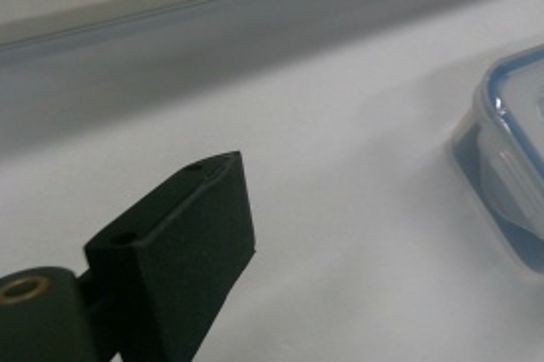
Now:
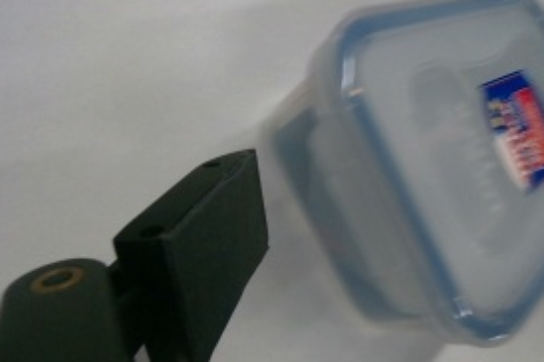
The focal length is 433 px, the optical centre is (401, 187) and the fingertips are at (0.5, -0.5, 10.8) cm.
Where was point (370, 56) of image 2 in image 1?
[508, 86]
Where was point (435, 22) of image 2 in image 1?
out of view
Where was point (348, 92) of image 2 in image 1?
[498, 111]
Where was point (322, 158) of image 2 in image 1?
[486, 151]
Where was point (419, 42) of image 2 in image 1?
[542, 72]
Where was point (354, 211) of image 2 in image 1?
[510, 181]
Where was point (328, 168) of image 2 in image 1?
[489, 154]
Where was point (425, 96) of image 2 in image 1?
out of view
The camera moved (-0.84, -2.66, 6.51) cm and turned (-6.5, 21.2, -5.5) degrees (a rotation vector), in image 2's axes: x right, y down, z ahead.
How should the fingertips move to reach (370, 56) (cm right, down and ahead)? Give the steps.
Same point in image 1: (508, 86)
Lens distortion: small
Corrected for the turn = (508, 86) rotated by (6.5, -21.2, 5.5) degrees = (358, 39)
Disparity in y = 39 - 56 = -17 px
Pixels from centre = 39 - 187 = -148 px
Depth = (focal length × move down - pixels from centre × move ahead) / disparity = (433 × (-2.66) - (-148) × 6.51) / (-17) = (-1151.78 - (-963.48)) / (-17) = -188.3 / (-17) = 11.1 cm
Right of the camera = (x - centre x) × depth / focal length = (370 - 401) × 11.1 / 433 = -0.8 cm
Down from the camera = (y - centre y) × depth / focal length = (56 - 187) × 11.1 / 433 = -3.4 cm
Offset = (right, down, depth) - fingertips = (-0.8, -3.4, 11.1) - (0.5, -0.5, 10.8) = (-1.3, -2.9, 0.3) cm
If I closed now, would that point be between the fingertips? no
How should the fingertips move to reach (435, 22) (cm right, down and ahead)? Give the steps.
Same point in image 1: out of view, so can't triangulate
Estimated depth ≈ 12.3 cm
Right of the camera = (x - centre x) × depth / focal length = (435 - 401) × 12.3 / 433 = 1.0 cm
Down from the camera = (y - centre y) × depth / focal length = (22 - 187) × 12.3 / 433 = -4.7 cm
Offset = (right, down, depth) - fingertips = (1.0, -4.7, 12.3) - (0.5, -0.5, 10.8) = (0.5, -4.2, 1.5) cm
If I closed now, would that point be between the fingertips? no
